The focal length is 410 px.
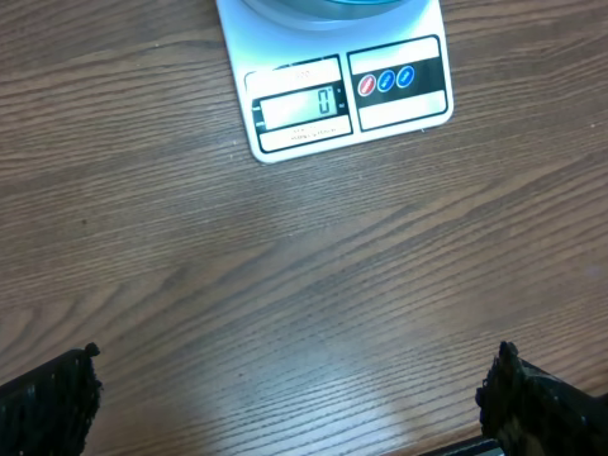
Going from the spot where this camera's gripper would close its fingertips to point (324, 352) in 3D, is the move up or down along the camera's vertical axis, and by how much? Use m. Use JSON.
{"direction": "down", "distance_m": 0.065}

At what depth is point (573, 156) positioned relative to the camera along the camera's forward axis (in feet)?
1.096

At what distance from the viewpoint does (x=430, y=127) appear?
306 millimetres

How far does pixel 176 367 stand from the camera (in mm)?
315

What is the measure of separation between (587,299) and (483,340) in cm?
9.7

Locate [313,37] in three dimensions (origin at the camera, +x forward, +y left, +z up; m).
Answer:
(0.283, -0.006, 0.131)

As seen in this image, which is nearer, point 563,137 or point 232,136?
point 232,136

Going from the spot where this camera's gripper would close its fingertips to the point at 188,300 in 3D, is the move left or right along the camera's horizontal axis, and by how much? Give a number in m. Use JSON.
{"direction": "left", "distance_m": 0.086}

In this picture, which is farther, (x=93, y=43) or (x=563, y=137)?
(x=563, y=137)

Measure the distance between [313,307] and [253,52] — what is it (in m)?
0.191

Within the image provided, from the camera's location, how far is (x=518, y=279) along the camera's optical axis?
0.339 metres

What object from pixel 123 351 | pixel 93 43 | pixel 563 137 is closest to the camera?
pixel 93 43

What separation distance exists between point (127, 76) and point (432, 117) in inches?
8.78

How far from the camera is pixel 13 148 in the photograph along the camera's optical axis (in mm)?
288

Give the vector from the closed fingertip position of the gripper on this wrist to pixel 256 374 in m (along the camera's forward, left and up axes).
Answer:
(0.227, 0.035, -0.081)

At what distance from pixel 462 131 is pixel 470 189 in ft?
0.151

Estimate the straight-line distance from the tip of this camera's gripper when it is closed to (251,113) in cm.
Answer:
22.6

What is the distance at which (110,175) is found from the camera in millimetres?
297

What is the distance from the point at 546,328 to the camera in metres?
0.345

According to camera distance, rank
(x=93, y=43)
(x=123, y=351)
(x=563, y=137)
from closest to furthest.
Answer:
1. (x=93, y=43)
2. (x=123, y=351)
3. (x=563, y=137)

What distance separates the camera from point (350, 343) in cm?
32.8

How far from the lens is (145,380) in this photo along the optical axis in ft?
1.028

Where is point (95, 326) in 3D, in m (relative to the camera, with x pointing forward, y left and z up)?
(0.305, 0.156, -0.074)

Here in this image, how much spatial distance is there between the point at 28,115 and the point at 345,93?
22.5 centimetres

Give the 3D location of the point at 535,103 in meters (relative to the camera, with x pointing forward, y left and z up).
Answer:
(0.327, -0.183, 0.099)

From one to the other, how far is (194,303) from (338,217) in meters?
0.128

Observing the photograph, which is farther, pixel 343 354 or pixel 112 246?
pixel 343 354
